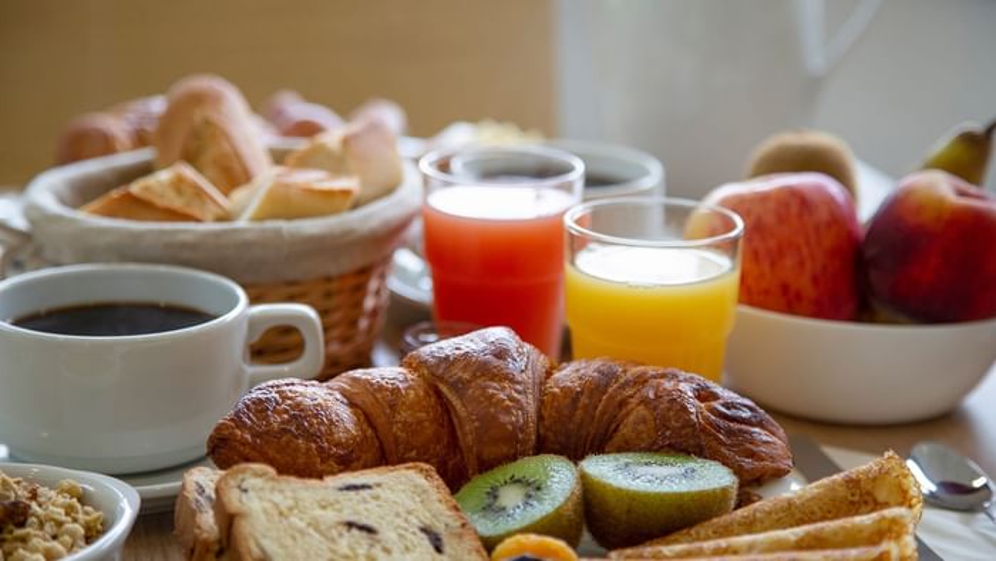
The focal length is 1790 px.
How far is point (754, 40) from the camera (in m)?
0.86
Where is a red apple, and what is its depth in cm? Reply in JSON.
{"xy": [796, 244], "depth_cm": 70.5}
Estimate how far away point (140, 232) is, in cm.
67.6
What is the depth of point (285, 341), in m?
0.71
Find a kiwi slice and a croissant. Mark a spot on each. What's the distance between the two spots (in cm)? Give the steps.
Kiwi slice: at (652, 494), depth ≈ 55.5 cm
Croissant: at (494, 413), depth ≈ 58.8 cm
Gap across the image ≈ 5.4 cm
Depth gap = 58.8 - 55.5 = 3.3 cm
Distance = √(gap across the image² + depth gap²) = √(5.4² + 3.3²) = 6.3 cm
